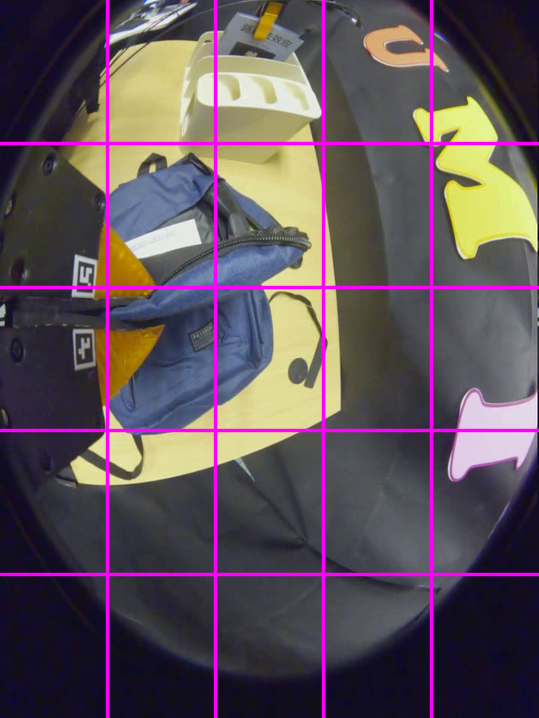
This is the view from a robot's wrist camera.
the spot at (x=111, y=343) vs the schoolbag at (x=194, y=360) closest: The spot at (x=111, y=343)
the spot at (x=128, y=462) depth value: 34.0cm
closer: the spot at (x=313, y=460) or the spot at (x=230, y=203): The spot at (x=230, y=203)
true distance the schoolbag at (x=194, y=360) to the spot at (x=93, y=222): 31.3cm
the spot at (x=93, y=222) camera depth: 5.3cm
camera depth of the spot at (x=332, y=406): 62.9cm
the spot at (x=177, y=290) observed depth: 10.9cm
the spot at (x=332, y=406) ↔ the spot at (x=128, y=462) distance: 54.5cm
